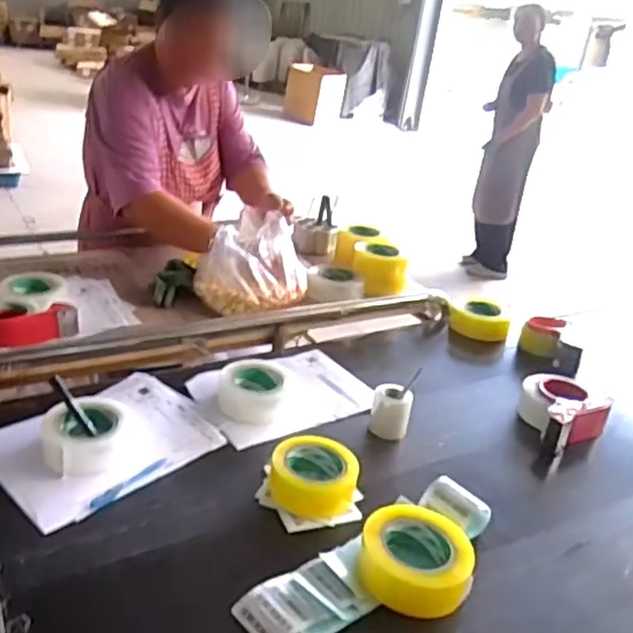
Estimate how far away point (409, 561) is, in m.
0.714
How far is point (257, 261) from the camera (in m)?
1.285
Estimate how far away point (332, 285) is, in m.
1.359
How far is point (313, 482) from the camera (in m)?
0.835
